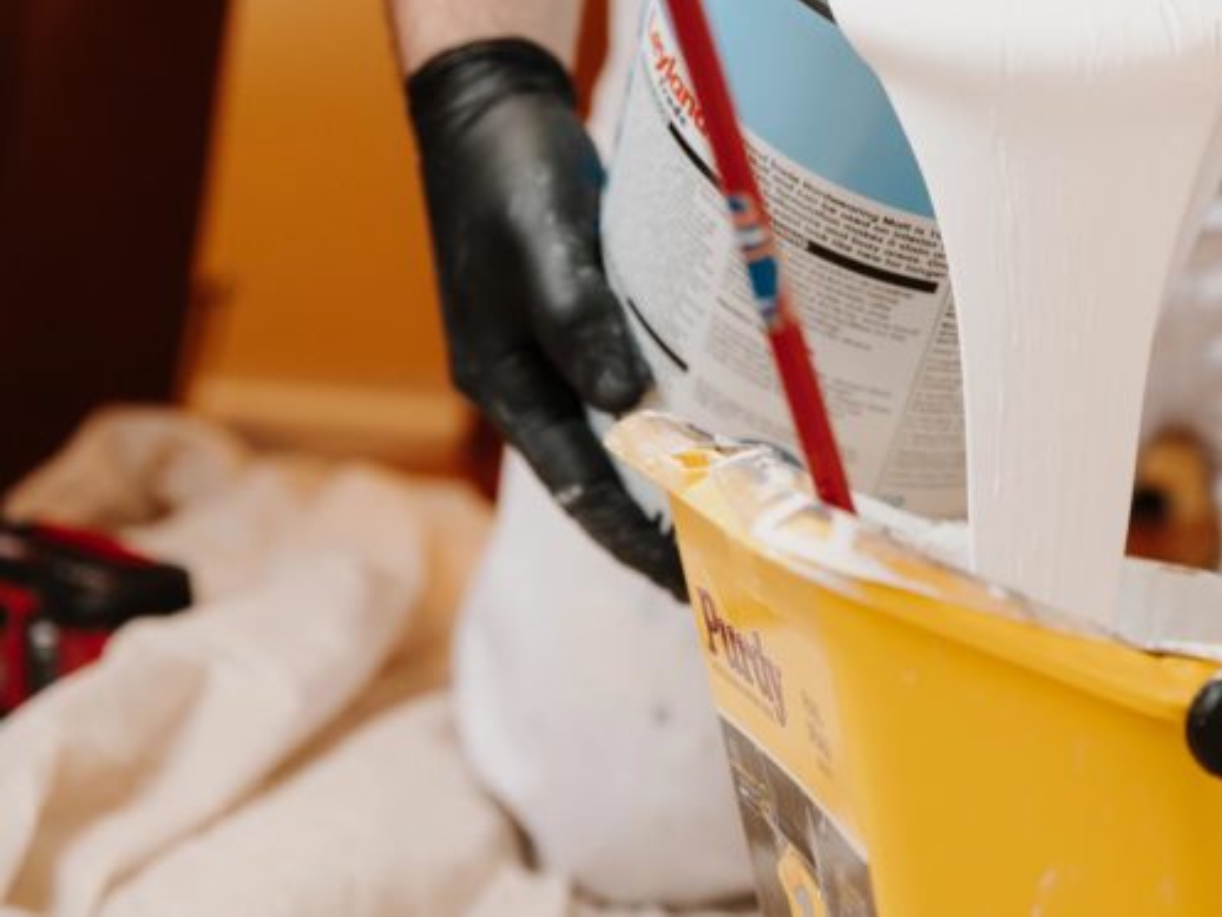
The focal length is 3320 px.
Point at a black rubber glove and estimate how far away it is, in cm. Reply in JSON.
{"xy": [530, 279], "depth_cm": 104.6}
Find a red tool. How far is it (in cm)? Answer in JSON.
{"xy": [735, 171], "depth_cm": 81.8}
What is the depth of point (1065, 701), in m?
0.81
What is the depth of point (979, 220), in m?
0.90
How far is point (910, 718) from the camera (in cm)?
81.2
